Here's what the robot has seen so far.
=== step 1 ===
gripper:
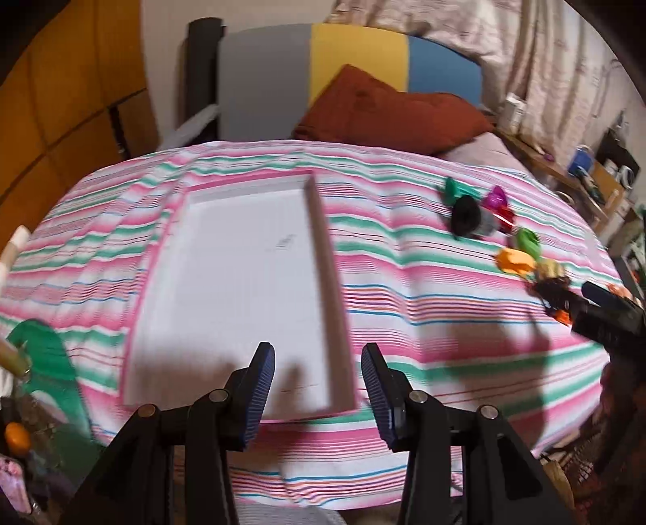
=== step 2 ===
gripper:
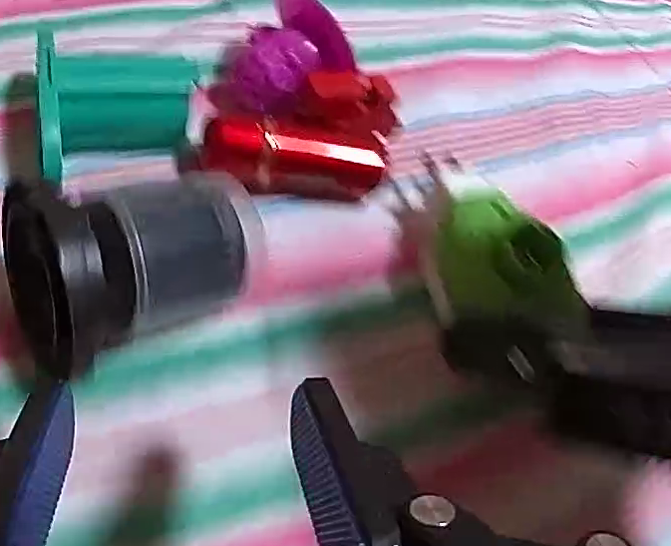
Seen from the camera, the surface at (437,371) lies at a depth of 21.0 cm.
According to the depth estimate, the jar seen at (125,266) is 14.3 cm from the camera.
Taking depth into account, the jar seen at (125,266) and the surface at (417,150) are 16.8 cm apart.
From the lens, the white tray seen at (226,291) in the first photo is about 23.2 cm away.
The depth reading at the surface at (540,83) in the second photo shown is 34.5 cm.
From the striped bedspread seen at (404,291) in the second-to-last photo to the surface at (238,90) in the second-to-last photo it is 99.6 cm.
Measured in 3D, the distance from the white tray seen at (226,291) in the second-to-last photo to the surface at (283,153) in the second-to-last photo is 30.5 cm.
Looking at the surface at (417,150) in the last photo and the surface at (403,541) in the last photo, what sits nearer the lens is the surface at (403,541) in the last photo.
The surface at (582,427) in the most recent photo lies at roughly 12.5 cm from the camera.
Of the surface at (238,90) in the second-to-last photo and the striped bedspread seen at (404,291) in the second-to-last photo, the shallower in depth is the striped bedspread seen at (404,291) in the second-to-last photo.
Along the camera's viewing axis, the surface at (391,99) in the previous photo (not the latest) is 47.2 cm out.
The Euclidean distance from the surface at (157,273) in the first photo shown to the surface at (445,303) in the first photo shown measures 30.7 cm.
